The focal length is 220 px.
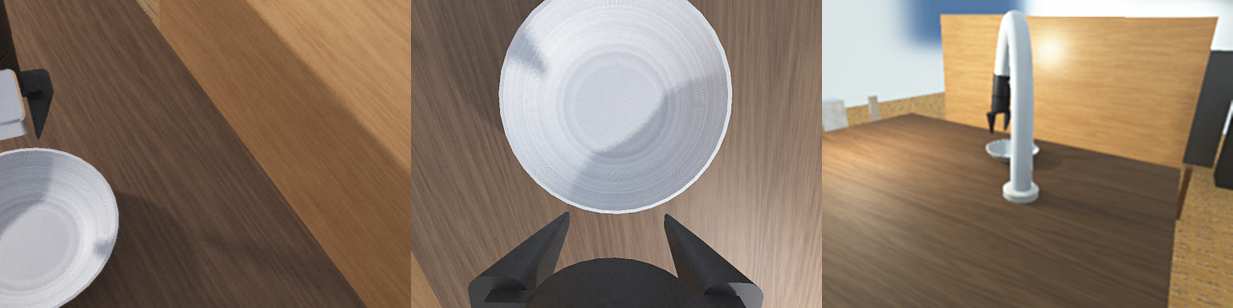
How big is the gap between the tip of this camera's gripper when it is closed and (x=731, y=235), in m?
0.174

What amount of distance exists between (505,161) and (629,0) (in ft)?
0.574

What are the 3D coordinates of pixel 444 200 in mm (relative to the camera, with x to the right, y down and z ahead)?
(-176, 48, 222)

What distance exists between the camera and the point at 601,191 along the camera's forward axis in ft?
0.657

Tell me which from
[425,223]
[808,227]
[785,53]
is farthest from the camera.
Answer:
[808,227]

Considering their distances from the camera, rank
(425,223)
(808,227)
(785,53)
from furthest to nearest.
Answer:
(808,227)
(425,223)
(785,53)

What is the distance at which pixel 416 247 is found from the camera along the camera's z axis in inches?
9.34

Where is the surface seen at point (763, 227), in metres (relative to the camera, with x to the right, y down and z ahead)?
(0.166, 0.083, 0.247)

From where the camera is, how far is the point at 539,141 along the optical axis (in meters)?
0.187

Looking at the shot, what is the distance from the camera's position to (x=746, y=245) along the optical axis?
254 mm

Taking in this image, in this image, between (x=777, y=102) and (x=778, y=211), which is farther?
(x=778, y=211)

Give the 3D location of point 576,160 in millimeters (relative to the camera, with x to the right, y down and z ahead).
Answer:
(-38, 6, 203)

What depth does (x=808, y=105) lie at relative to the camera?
0.207 meters

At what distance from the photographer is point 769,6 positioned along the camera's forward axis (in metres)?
0.180

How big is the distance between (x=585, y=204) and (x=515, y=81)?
0.113 meters

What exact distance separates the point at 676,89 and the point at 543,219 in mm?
188

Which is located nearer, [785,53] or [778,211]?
[785,53]

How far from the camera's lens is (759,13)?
182mm

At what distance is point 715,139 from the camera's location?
176 mm

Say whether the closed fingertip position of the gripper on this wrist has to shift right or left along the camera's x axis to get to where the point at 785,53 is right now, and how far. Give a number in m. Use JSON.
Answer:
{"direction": "right", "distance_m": 0.150}

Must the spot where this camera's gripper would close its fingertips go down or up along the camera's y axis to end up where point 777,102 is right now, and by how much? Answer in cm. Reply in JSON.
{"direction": "up", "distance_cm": 9.2}

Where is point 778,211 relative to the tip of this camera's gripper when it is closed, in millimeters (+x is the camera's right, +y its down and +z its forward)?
(179, 20, 96)

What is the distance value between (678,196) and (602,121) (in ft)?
0.368

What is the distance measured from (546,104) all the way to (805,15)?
0.761 ft

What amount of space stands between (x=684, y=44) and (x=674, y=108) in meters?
0.051

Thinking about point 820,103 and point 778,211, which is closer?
point 820,103

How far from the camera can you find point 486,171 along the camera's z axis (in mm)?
214
